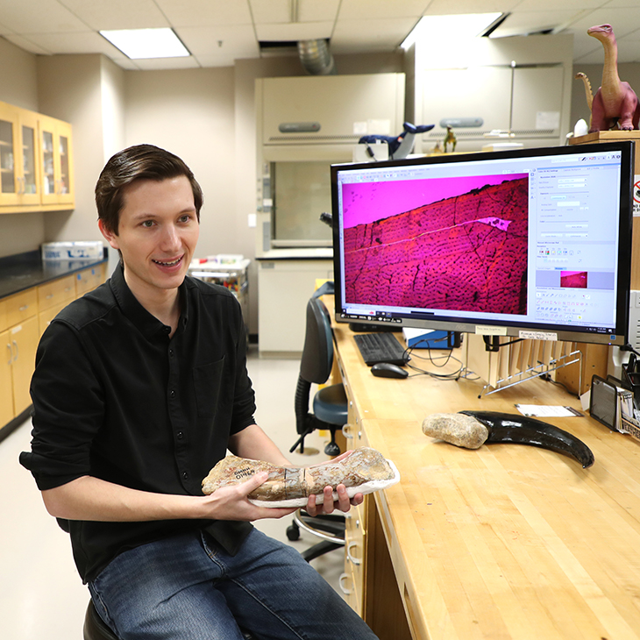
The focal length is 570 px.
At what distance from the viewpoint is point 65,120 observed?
4.85 meters

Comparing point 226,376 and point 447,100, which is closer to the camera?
point 226,376

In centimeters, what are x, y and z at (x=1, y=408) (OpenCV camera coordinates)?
(-175, 49, 314)

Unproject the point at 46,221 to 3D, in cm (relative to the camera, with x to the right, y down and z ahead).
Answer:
(-241, -87, 503)

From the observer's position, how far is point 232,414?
130 cm

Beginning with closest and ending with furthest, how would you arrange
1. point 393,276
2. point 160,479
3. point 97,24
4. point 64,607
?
point 160,479 < point 393,276 < point 64,607 < point 97,24

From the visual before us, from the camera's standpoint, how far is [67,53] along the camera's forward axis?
4.73 meters

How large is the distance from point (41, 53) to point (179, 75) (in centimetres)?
114

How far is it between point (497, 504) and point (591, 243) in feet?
1.95

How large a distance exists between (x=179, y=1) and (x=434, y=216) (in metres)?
2.99

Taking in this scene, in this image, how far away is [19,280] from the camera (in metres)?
3.58

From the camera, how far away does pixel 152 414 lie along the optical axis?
43.2 inches

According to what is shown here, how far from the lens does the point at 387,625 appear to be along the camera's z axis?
4.34ft

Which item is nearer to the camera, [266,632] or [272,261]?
[266,632]

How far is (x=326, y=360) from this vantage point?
2.09 meters

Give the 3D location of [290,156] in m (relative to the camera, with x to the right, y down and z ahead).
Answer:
(-0.24, -1.36, 4.75)

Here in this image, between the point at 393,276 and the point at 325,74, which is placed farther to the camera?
the point at 325,74

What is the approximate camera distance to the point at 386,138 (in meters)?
2.85

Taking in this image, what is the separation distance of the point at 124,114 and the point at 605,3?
4029 mm

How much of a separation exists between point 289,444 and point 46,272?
225 cm

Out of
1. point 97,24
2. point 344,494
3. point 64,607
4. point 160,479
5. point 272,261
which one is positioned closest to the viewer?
point 344,494

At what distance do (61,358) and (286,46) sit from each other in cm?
439

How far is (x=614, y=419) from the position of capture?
3.87 ft
